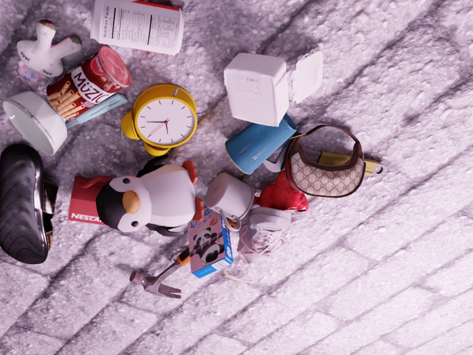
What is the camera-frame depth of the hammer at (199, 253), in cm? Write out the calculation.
Edges: (132, 282), (224, 220)
Physical size across the view: about 26.1 cm
Size in pixels = sqrt((224 - 132)^2 + (282 - 220)^2) = 111 px
Focal length: about 510 px
Depth = focal length * physical size / size in pixels = 510 * 26.1 / 111 = 119.9 cm
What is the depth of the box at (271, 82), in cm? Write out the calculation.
Edges: (224, 81), (322, 81)
Physical size across the view: about 16.6 cm
Size in pixels = 322 - 224 = 98 px
Depth = focal length * physical size / size in pixels = 510 * 16.6 / 98 = 86.4 cm
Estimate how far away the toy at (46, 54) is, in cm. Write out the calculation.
Edges: (55, 28), (19, 75)
Physical size across the view: about 9.5 cm
Size in pixels = sqrt((55 - 19)^2 + (75 - 28)^2) = 59 px
Depth = focal length * physical size / size in pixels = 510 * 9.5 / 59 = 82.1 cm
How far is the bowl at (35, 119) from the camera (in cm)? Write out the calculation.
Edges: (5, 99), (57, 150)
Physical size across the view: about 12.4 cm
Size in pixels = sqrt((57 - 5)^2 + (150 - 99)^2) = 73 px
Depth = focal length * physical size / size in pixels = 510 * 12.4 / 73 = 86.6 cm
